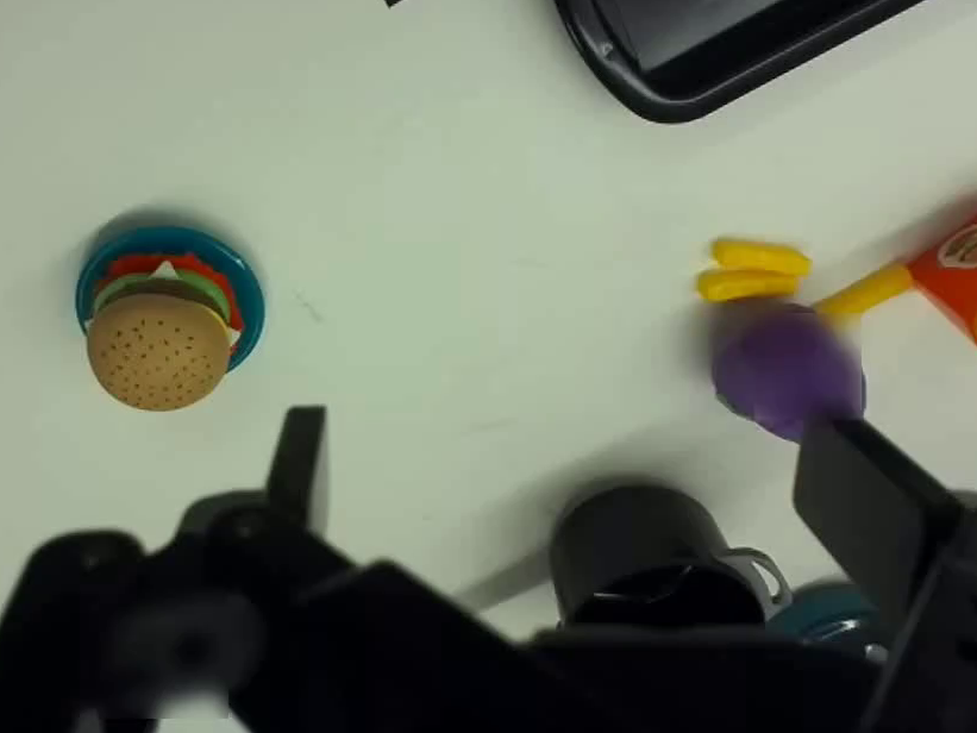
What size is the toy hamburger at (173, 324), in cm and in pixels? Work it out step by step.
Physical size ≈ 9.3 cm
Edge pixels: (150, 227), (193, 402)
Size in pixels = √((193 − 150)² + (402 − 227)²) = 180 px
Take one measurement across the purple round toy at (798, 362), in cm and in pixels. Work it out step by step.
Physical size ≈ 6.6 cm
Edge pixels: (765, 427), (821, 319)
Size in pixels = √((821 − 765)² + (427 − 319)²) = 122 px
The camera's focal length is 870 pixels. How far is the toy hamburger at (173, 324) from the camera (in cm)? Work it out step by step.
Depth = focal length × physical size / size in pixels = 870 × 9.3 / 180 = 45.0 cm
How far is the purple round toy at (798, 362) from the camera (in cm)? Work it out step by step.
Depth = focal length × physical size / size in pixels = 870 × 6.6 / 122 = 47.1 cm
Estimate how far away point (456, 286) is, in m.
0.489
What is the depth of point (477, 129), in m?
0.449
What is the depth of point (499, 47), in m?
0.431
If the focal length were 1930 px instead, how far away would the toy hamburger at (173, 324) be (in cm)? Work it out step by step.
Depth = focal length × physical size / size in pixels = 1930 × 9.3 / 180 = 99.7 cm
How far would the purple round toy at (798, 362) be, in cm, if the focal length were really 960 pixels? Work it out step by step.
Depth = focal length × physical size / size in pixels = 960 × 6.6 / 122 = 51.9 cm
